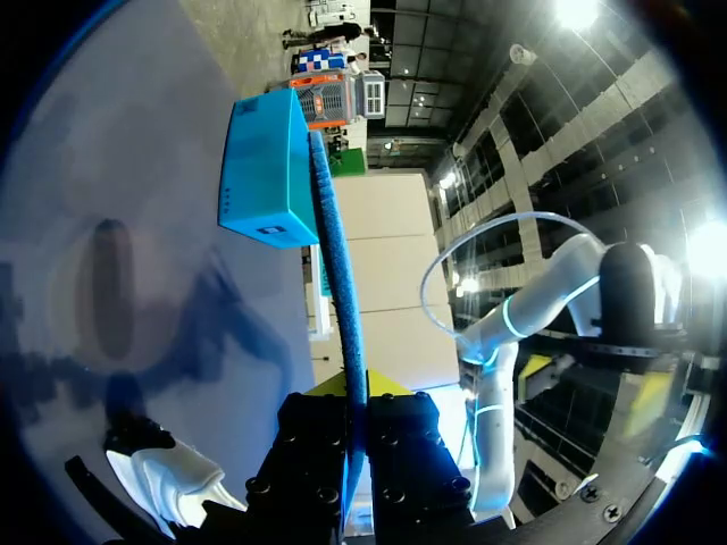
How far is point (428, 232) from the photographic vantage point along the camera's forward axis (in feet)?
8.372

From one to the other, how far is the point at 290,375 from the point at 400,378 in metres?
1.690

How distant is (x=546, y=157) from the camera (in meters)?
3.328

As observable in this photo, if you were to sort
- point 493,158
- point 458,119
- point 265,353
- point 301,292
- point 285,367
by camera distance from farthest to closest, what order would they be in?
1. point 458,119
2. point 493,158
3. point 301,292
4. point 285,367
5. point 265,353

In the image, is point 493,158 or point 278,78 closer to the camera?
point 278,78

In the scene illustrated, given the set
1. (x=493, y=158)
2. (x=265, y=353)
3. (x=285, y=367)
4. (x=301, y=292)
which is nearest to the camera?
(x=265, y=353)

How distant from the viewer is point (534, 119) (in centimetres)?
334.8

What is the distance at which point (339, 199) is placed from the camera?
2.651 metres

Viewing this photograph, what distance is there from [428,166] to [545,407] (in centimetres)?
825.7

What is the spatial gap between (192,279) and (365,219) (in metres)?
2.409

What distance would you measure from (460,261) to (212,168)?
23.518ft

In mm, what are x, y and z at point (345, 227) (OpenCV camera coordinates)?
(-171, -549, 2577)

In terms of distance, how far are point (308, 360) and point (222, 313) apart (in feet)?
2.218

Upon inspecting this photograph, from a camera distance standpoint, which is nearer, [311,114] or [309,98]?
[309,98]

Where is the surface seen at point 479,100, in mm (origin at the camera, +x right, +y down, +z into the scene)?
(3302, -4960, 4725)

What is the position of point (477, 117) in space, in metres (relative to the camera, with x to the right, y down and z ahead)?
(3.327, -4.607, 5.160)

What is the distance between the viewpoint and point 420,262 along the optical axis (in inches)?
97.17

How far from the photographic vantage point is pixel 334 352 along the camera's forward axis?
2.159 m

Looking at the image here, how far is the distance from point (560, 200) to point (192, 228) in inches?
222.03

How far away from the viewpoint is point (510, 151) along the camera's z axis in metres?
4.287

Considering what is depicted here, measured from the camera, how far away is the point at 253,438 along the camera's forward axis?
38.1cm

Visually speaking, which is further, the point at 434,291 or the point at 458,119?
the point at 458,119

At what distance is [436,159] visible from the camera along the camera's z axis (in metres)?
7.564
